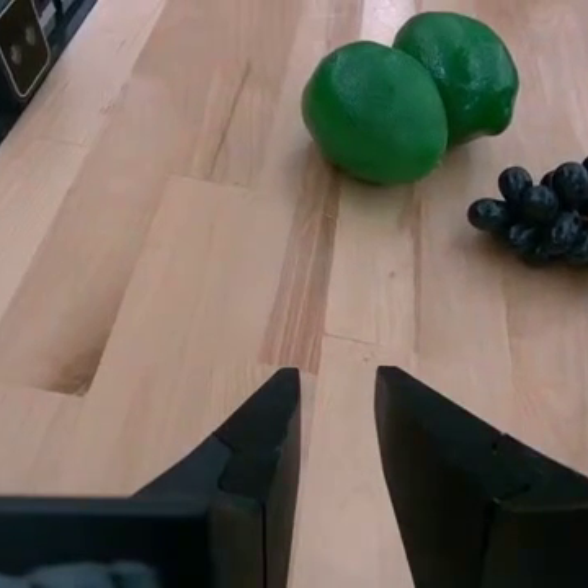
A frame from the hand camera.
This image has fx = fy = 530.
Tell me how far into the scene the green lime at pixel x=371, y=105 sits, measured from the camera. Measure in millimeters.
~261 millimetres
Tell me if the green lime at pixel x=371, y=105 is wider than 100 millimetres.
No
